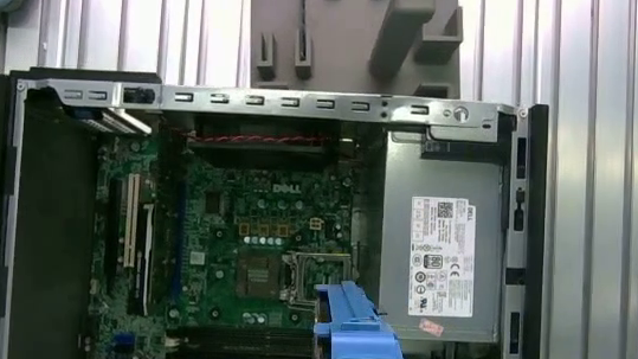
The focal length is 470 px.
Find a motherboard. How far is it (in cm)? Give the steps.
Location: (217, 242)
Edges: (92, 257), (354, 276)
Size in pixels = √((354 − 92)² + (276 − 257)²) = 263 px
Real size ≈ 24.7 cm
Depth = focal length × real size / size in pixels = 470 × 24.7 / 263 = 44.1 cm
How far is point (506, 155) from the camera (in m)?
0.30
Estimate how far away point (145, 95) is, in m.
0.29
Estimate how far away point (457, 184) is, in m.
0.31
